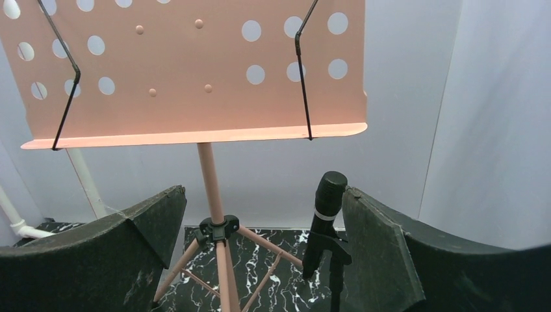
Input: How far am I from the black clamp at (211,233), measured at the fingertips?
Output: 31.0 centimetres
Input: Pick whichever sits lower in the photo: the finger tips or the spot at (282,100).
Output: the finger tips
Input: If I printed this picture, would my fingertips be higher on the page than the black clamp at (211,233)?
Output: yes
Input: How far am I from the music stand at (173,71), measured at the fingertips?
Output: 21.4 centimetres
